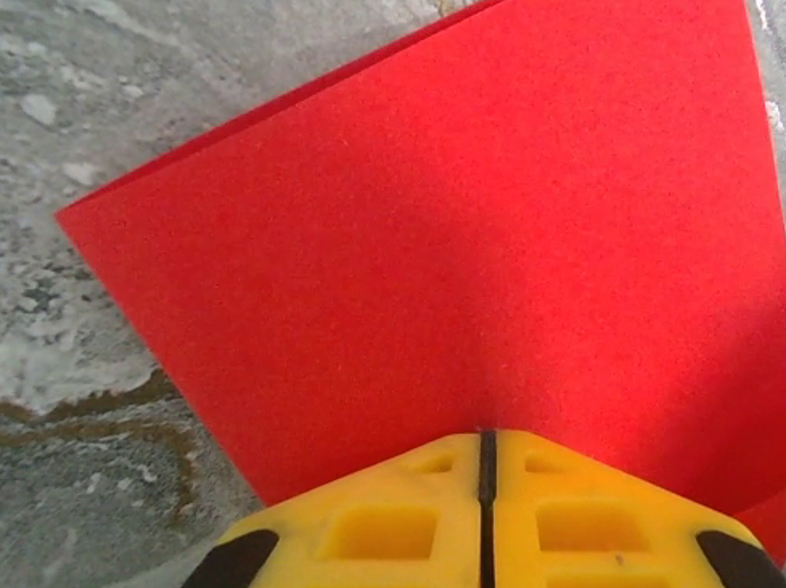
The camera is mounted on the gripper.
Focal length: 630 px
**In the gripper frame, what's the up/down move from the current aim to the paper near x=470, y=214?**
3.9 centimeters up

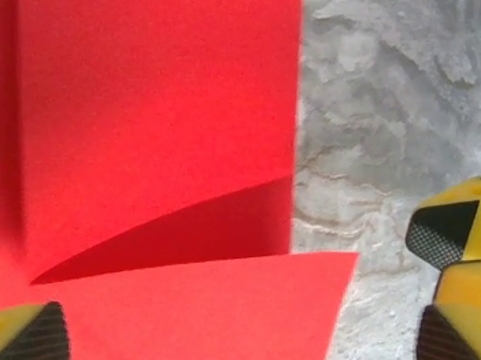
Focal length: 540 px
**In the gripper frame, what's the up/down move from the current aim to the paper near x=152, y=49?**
3.0 centimeters up

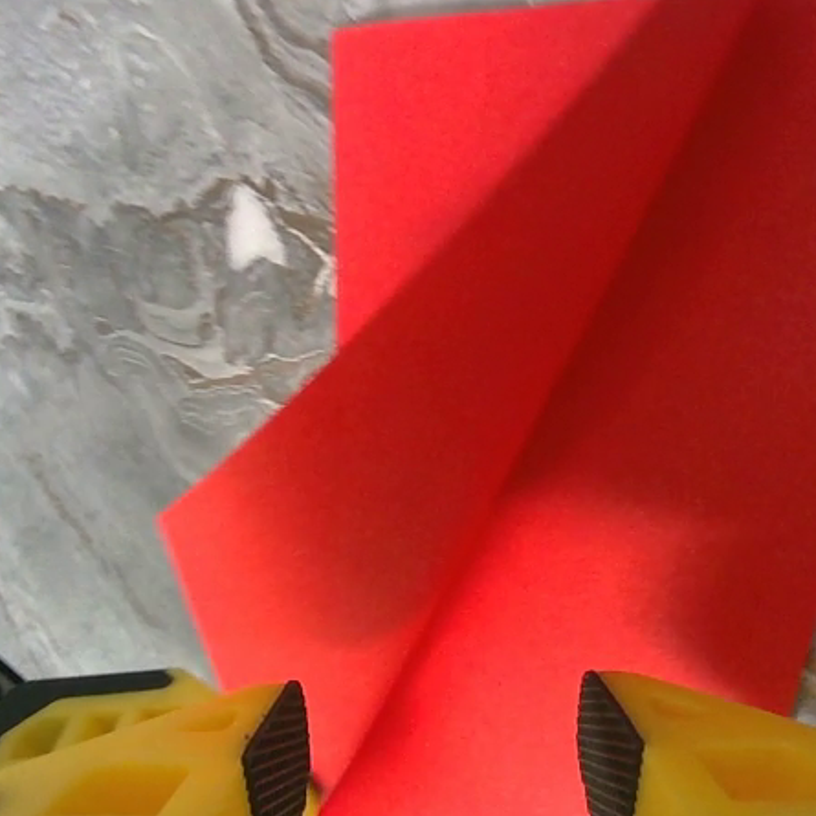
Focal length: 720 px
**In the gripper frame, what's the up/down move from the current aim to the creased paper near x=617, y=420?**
3.1 centimeters up

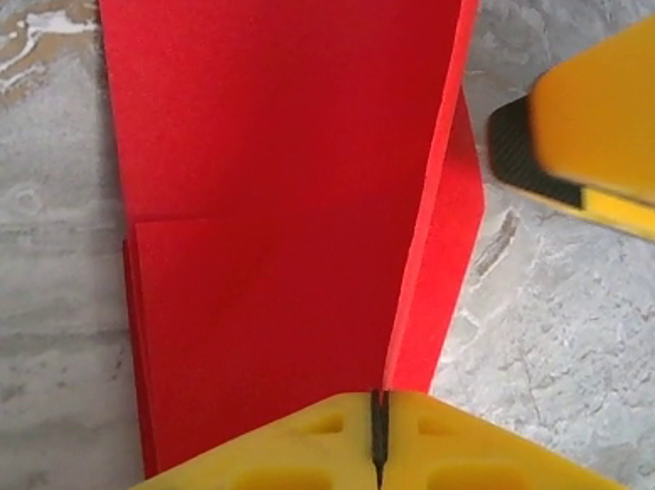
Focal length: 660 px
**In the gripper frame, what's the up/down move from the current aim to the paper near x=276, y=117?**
3.0 centimeters up

